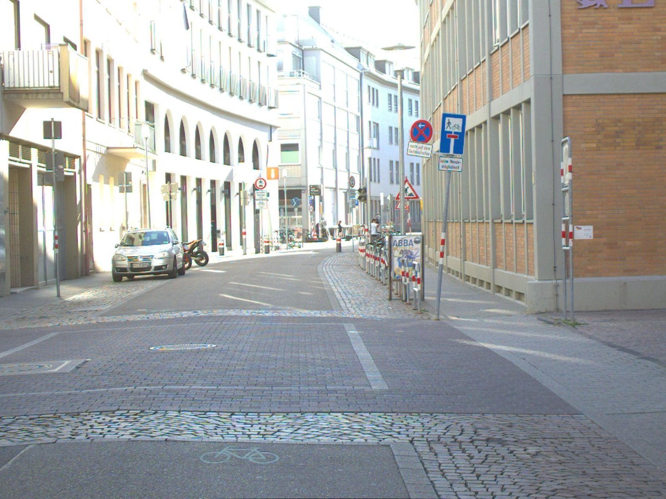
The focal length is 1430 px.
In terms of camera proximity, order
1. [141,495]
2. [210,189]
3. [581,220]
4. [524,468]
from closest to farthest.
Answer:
[141,495] < [524,468] < [581,220] < [210,189]

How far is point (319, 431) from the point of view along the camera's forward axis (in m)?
10.4

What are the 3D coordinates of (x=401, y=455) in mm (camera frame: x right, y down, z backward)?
(451, 1359, -9441)

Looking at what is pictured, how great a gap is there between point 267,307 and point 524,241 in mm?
4772

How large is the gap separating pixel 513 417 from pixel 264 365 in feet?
13.8

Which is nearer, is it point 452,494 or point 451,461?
point 452,494

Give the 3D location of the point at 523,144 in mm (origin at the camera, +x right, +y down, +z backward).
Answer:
(3481, -1912, -26023)

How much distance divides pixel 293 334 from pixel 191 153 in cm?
4933

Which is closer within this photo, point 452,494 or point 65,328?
point 452,494

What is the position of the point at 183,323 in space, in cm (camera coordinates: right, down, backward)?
(-224, 111, -2140)

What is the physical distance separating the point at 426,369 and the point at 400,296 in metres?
14.2

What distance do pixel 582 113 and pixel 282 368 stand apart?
977cm

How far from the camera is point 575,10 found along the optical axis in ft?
73.7

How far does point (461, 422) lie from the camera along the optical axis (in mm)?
11130

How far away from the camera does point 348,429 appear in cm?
1067

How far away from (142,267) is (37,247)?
4.78 metres

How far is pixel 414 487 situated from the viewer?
27.3 ft

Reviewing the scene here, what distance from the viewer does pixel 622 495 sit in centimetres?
810

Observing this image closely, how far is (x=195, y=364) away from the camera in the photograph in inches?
584

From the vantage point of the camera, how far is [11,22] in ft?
101

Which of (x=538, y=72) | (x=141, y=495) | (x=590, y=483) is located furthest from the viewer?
(x=538, y=72)

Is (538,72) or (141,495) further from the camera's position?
(538,72)

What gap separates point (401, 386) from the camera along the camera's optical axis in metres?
13.1
